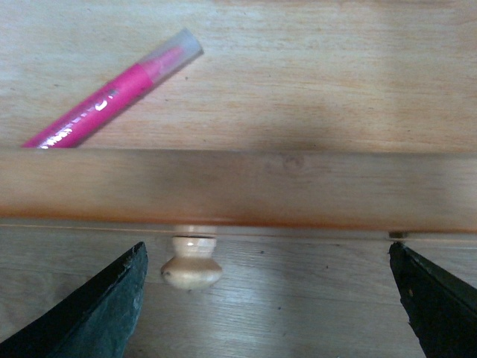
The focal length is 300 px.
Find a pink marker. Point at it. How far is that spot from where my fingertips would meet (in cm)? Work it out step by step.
Where the fingertips would meet: pixel (262, 249), depth: about 10.0 cm
Pink marker: pixel (65, 133), depth: about 16.1 cm
Forward = object depth - fingertip depth = 16.1 - 10.0 = 6.1 cm
Right of the fingertips: about -10.3 cm
Down from the fingertips: about -4.9 cm
Straight-line distance = sqrt(forward^2 + right^2 + down^2) = sqrt(6.1^2 + (-10.3)^2 + (-4.9)^2) = 12.9 cm
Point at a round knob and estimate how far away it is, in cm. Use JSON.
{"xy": [192, 270], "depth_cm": 11.5}
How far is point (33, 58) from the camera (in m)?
0.187
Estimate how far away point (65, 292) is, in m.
0.446
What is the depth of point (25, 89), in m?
0.182
